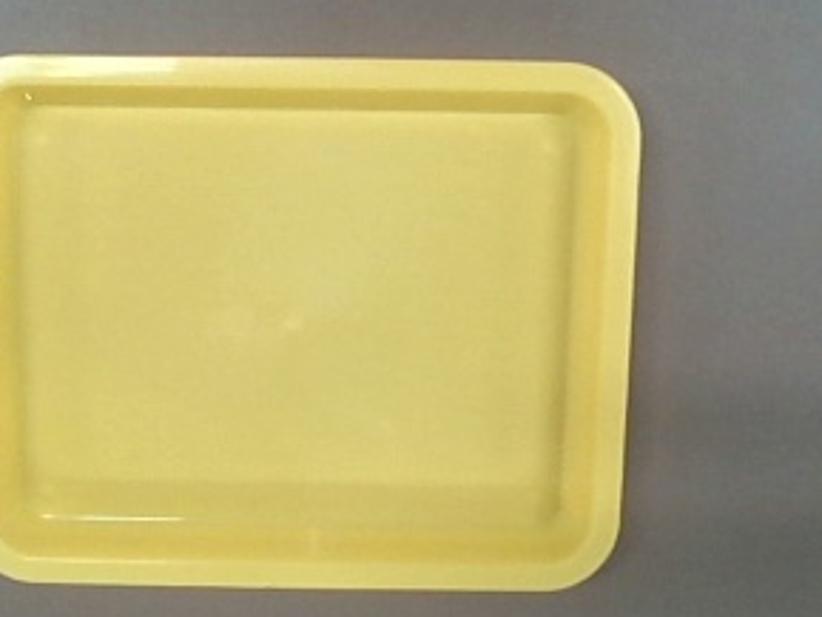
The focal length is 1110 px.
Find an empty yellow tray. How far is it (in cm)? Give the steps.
Position in the image: (294, 314)
Edge pixels: (288, 588), (295, 62)
Size in pixels = √((295 − 288)² + (588 − 62)²) = 526 px
Real size ≈ 26.6 cm
Depth = focal length × real size ÷ size in pixels = 1110 × 26.6 ÷ 526 = 56.1 cm
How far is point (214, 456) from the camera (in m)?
0.581
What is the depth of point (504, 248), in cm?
56.4
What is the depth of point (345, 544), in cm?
57.6
